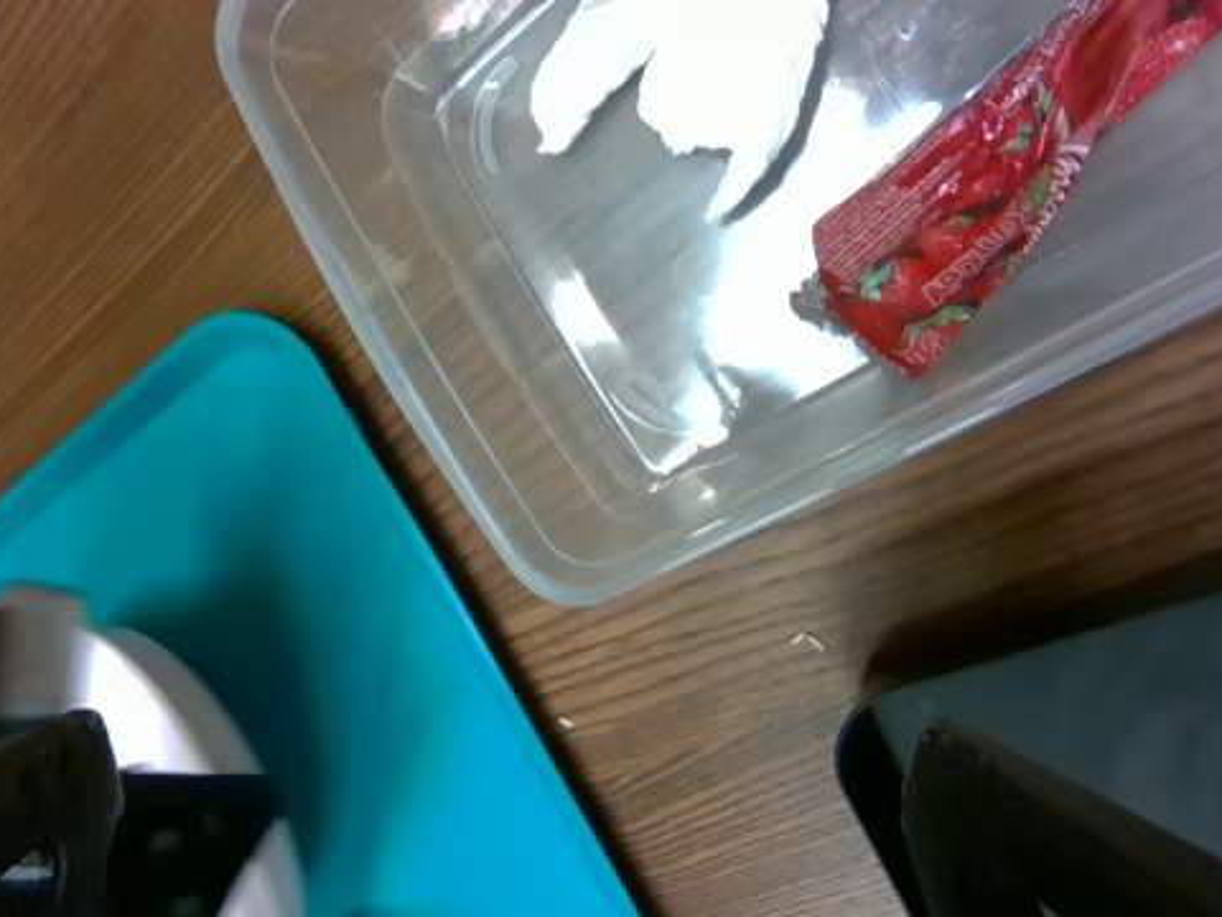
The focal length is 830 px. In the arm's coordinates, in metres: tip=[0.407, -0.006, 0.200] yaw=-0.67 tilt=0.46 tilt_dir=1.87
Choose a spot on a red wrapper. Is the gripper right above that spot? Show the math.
Red wrapper: at (925, 243)
Spot straight below the gripper: (682, 529)
Gap right in the image ≈ 0.049 m
Gap up in the image ≈ 0.068 m
Image right, in the arm's axes = (cos(yaw), sin(yaw)) = (cos(-0.67), sin(-0.67)) = (0.784, -0.621)
Image up, in the arm's axes = (-sin(yaw), cos(yaw)) = (0.621, 0.784)
Move = gap right * image right + gap up * image up = 0.049 * (0.784, -0.621) + 0.068 * (0.621, 0.784) = (0.081, 0.023) m
Target = tip + move = (0.407, -0.006) + (0.081, 0.023) = (0.488, 0.017) m
Distance to move = sqrt(0.081^2 + 0.023^2) = 0.084 m
Lined up (within 0.02 m)? 0.084 >= 0.02, so no
